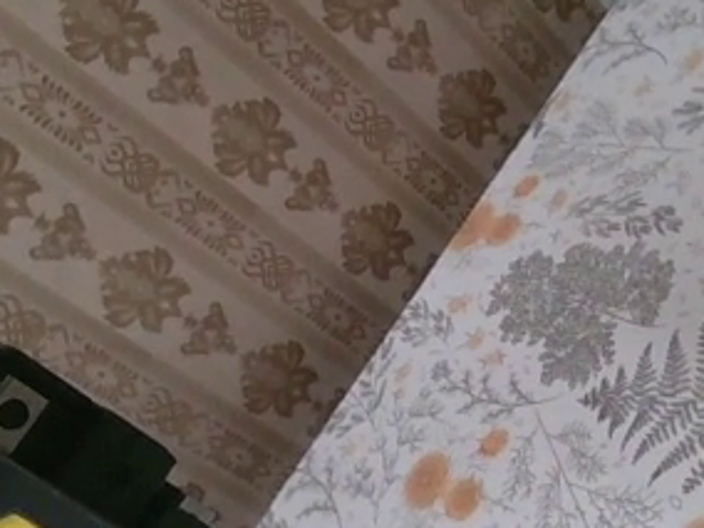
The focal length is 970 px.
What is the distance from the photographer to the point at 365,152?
80.4 cm

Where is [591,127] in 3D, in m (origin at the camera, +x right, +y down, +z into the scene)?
(0.177, -0.100, 0.713)

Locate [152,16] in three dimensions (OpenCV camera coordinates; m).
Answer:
(-0.142, -0.177, 0.714)

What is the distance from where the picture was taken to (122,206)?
73.1 centimetres

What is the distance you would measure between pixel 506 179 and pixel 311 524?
302 mm

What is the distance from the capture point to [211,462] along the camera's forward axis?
2.615 ft

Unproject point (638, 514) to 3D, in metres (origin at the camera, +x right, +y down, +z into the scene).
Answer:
(0.147, 0.129, 0.483)

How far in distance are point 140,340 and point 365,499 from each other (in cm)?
22.2

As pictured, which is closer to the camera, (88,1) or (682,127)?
(682,127)

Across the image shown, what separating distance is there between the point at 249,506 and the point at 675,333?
42.5 cm

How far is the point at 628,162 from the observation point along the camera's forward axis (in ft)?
2.15

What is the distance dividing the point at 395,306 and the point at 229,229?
165 mm

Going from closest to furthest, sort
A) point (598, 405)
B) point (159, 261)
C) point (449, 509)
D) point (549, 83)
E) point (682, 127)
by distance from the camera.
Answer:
point (598, 405), point (449, 509), point (682, 127), point (159, 261), point (549, 83)

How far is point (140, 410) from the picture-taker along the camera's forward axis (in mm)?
764

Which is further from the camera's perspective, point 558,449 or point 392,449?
point 392,449

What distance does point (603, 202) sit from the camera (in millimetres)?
652

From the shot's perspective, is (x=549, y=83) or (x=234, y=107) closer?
(x=234, y=107)

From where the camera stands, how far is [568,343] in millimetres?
596

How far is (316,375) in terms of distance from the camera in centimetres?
82.3

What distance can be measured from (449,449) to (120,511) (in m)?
0.45

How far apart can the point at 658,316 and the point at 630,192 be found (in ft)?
0.37

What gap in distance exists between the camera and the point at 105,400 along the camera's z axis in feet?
2.46

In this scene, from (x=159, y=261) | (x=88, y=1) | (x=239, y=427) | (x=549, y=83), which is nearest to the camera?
(x=88, y=1)
